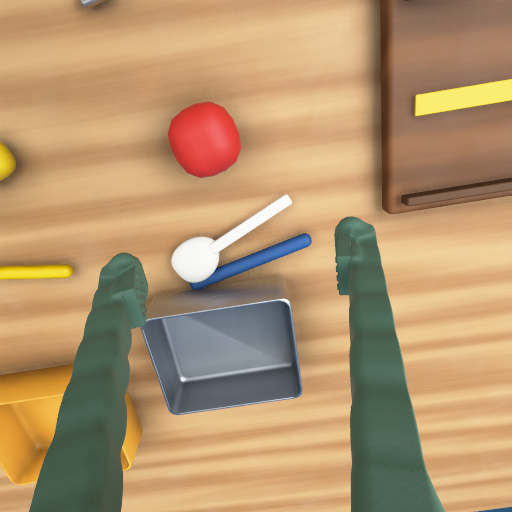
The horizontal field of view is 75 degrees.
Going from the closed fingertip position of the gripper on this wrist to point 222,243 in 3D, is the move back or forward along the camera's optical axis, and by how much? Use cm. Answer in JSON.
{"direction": "forward", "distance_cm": 14.8}

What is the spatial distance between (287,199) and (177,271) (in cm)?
12.7

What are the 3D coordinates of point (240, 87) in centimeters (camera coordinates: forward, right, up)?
(27.9, -1.3, 14.0)

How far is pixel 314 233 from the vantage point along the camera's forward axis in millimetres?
331

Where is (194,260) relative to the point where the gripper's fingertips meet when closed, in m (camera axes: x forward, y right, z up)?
(0.149, -0.050, -0.004)

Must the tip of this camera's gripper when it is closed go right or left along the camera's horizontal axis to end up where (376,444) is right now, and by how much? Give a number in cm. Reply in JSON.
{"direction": "right", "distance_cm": 3.0}

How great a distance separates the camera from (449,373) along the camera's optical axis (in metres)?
0.405

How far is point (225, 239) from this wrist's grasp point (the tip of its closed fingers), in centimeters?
14.9

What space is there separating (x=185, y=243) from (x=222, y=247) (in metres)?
0.036

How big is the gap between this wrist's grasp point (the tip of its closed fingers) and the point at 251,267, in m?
0.157

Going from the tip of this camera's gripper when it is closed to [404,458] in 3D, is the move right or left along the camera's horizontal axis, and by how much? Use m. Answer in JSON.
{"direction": "right", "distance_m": 0.034}

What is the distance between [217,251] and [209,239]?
1.4cm

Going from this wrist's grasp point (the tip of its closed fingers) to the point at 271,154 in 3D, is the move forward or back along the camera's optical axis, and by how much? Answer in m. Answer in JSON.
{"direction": "forward", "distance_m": 0.127}

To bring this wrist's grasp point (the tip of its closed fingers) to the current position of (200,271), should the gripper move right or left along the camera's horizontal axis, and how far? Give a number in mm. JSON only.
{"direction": "left", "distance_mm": 45}

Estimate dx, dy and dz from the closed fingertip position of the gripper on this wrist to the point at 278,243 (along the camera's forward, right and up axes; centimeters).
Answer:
(15.4, 3.1, 1.2)

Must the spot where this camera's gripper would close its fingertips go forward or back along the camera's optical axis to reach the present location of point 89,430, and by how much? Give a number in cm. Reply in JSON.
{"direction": "back", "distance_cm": 9.9}

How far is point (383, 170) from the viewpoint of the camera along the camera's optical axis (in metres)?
0.301

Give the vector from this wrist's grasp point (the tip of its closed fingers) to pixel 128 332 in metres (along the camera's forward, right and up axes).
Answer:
(-0.049, -0.039, -0.028)

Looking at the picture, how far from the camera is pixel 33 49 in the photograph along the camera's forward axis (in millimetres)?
264

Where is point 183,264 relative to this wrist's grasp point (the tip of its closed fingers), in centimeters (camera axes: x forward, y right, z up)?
(15.1, -6.1, -0.8)
